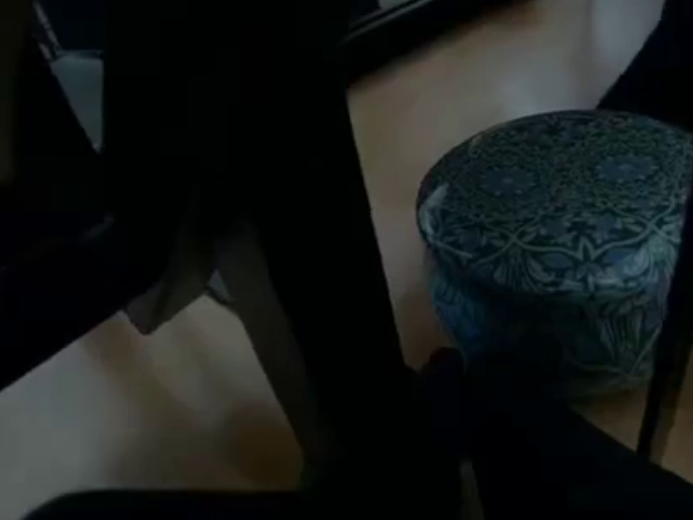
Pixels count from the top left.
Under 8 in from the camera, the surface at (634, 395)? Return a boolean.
true
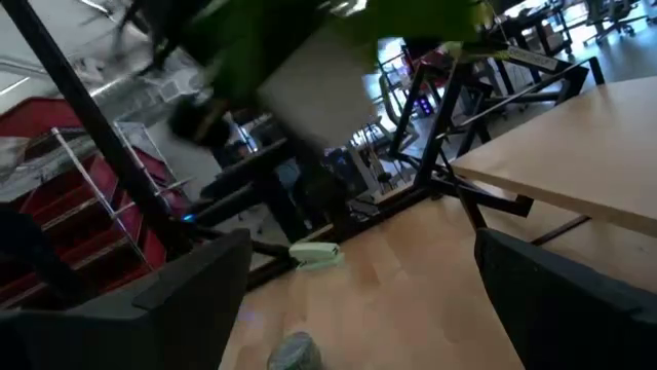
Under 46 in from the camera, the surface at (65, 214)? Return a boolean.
false
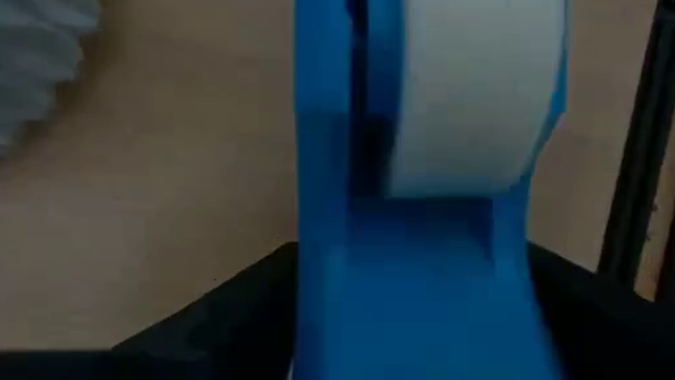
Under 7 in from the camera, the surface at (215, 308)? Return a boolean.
true
